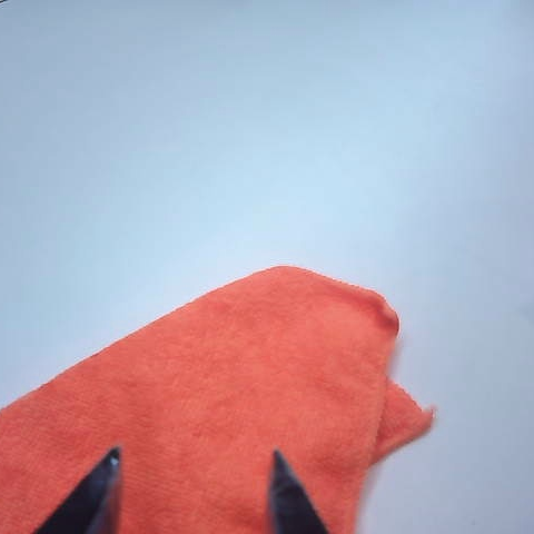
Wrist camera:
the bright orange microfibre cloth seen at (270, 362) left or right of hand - right
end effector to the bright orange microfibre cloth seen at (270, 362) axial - 10.4 cm
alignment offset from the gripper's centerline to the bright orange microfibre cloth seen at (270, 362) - right 2.0 cm, then down 5.9 cm
